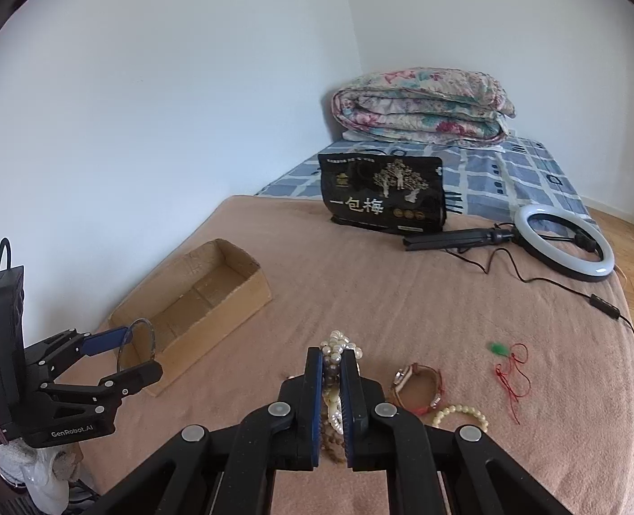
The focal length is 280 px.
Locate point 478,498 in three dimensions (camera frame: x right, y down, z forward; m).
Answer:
(0.034, 0.050, 0.034)

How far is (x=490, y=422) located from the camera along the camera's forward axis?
0.695 ft

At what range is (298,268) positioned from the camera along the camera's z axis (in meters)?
0.485

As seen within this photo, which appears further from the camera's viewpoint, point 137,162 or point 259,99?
point 259,99

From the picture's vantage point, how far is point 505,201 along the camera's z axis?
578mm

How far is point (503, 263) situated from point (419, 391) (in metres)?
0.281

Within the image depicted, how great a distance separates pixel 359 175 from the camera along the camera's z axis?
493mm

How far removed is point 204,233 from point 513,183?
0.880 m

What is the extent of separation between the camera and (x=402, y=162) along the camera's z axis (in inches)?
16.89

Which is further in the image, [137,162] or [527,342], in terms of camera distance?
[137,162]

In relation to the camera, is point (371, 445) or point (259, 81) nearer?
point (371, 445)

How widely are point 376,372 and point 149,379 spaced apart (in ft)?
0.798

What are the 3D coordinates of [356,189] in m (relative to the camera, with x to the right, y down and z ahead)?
(0.073, -0.128, 0.508)

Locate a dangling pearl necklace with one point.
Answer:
[336, 346]

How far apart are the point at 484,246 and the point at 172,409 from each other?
57.1 cm

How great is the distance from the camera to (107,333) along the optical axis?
0.201m

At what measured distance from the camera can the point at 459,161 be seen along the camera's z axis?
0.823 m

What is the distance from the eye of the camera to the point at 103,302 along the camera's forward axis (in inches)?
19.19
